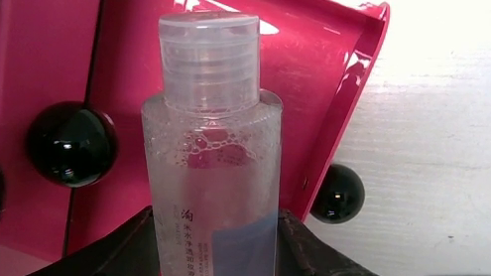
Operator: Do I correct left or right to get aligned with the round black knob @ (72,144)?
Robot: left
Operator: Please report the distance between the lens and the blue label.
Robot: approximately 12.1 centimetres
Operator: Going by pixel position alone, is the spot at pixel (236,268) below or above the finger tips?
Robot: below
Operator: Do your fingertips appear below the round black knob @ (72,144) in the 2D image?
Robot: yes
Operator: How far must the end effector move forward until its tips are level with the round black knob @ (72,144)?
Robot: approximately 1.0 centimetres
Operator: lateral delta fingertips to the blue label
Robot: right: 1.0 centimetres
